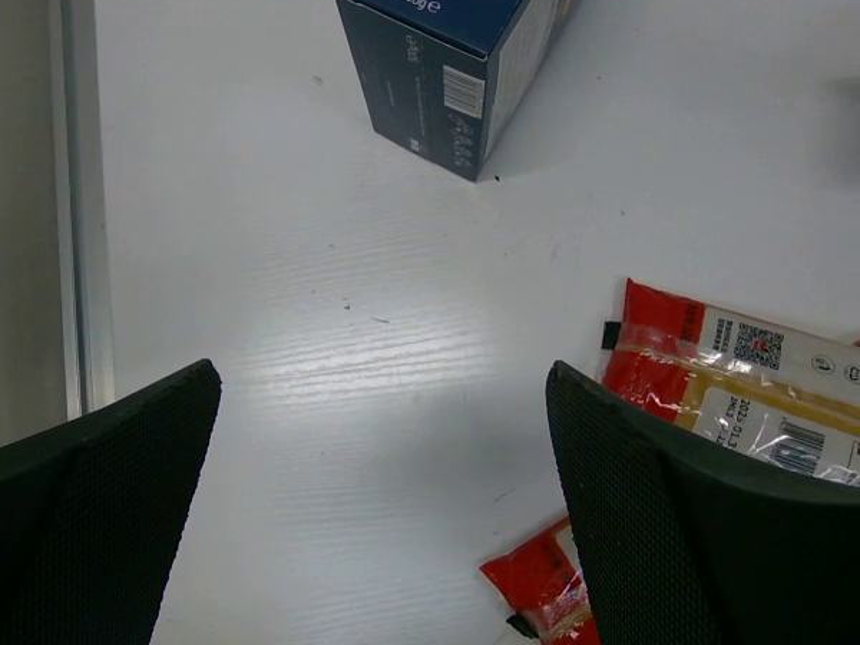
Question: How far is the red spaghetti pack @ (x=539, y=576) from my fingertips (inches)?
Answer: 8.5

